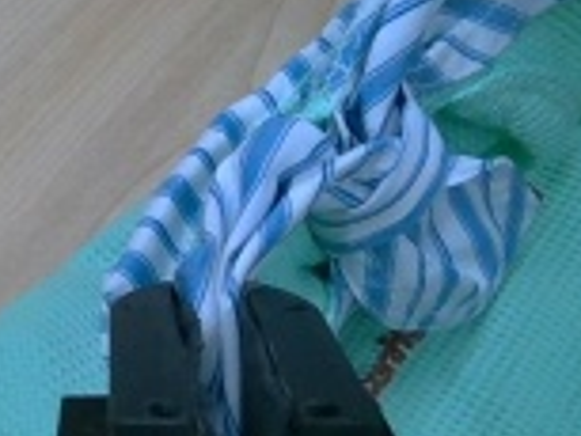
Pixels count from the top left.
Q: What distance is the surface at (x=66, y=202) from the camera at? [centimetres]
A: 20.4
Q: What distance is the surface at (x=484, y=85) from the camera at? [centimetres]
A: 14.4
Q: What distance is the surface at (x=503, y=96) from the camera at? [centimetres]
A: 15.1
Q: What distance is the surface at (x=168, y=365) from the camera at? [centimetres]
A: 8.3
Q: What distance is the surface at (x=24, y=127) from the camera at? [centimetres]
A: 21.5
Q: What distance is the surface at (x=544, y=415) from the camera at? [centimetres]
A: 18.9
